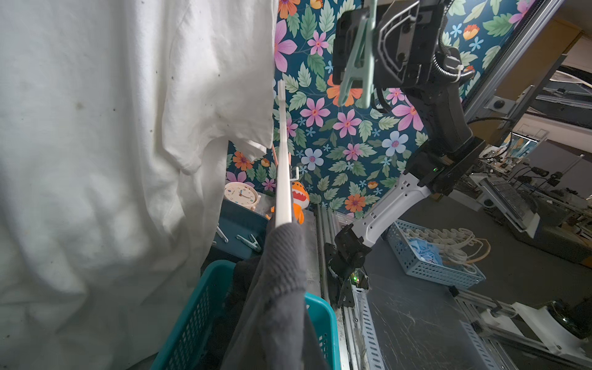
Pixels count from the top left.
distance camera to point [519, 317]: 774 millimetres
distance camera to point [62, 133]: 205 millimetres
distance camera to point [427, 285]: 748 millimetres
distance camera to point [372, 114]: 728 millimetres
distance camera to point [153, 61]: 196 millimetres
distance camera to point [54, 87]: 186 millimetres
